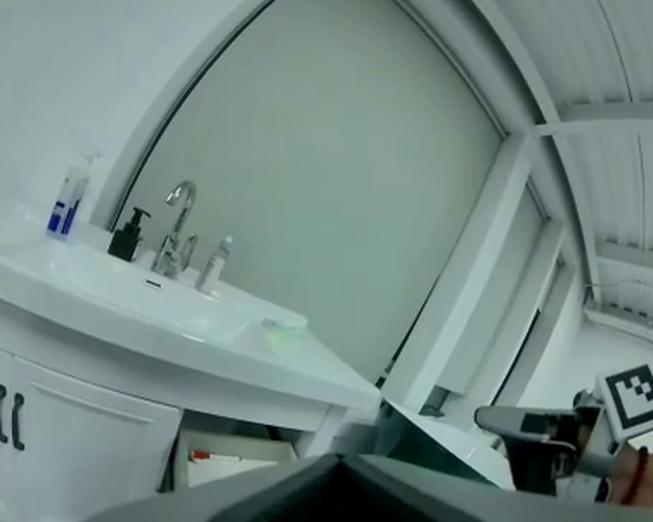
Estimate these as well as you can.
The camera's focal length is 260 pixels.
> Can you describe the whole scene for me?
This is a tilted view of a mostly white room with a sink area and a large, pale arched panel that may be a mirror. A few bottles stand near the sink, and there are white cabinets below. At the lower right, part of a device with a black and white square marker is visible near someone's wrist.
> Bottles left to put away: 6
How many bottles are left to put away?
There are 6 bottles left to put away.
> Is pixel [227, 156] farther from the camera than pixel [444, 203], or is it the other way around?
pixel [444, 203]
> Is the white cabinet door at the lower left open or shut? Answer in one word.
Shut
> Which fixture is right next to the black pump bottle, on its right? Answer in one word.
Faucet
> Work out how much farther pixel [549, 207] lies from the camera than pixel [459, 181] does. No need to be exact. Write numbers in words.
forty-two centimetres
